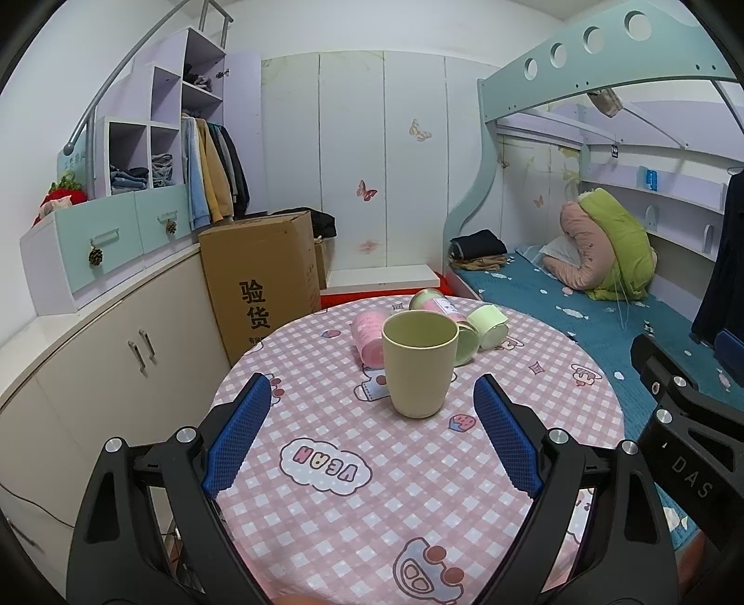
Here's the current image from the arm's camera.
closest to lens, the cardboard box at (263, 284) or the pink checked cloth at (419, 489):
the pink checked cloth
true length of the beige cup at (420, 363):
12.1 centimeters
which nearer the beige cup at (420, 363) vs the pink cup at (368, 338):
the beige cup
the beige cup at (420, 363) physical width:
6.9 centimeters
